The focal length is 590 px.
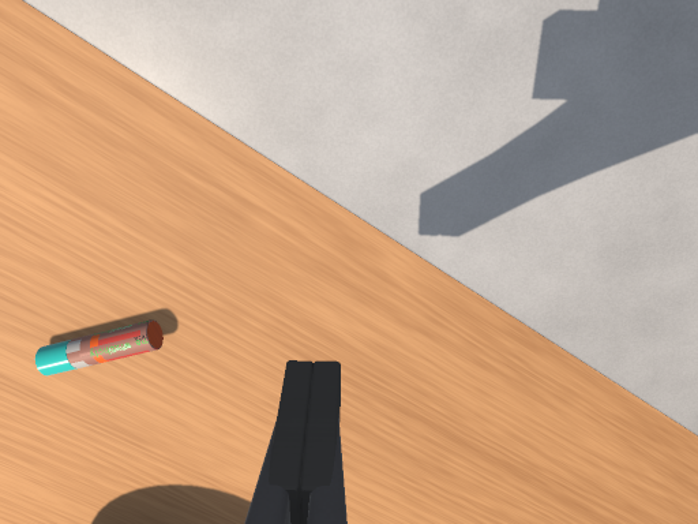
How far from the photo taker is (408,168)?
0.174 metres

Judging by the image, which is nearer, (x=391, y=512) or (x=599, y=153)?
(x=599, y=153)

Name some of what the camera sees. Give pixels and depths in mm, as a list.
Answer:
- battery (100, 348): 200 mm

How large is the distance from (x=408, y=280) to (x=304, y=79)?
0.071m

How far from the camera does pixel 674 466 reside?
0.756 ft

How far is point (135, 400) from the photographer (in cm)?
22.5

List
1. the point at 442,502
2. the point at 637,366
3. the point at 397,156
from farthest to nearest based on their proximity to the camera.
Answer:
the point at 442,502 > the point at 637,366 > the point at 397,156

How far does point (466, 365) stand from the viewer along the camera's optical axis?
8.24 inches

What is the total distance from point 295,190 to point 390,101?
0.039 m

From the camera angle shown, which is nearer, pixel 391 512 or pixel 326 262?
pixel 326 262

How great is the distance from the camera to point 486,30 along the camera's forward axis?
0.504 feet

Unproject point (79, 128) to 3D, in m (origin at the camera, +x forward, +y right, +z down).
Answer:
(0.171, -0.078, -0.039)

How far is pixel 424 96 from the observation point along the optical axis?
0.163m

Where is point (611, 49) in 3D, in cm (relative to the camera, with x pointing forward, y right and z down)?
(15.5, 6.9, -5.6)

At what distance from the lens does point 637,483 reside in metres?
0.236

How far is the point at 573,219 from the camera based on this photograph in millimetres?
180

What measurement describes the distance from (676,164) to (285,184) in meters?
0.114

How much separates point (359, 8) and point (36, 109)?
9.6 centimetres
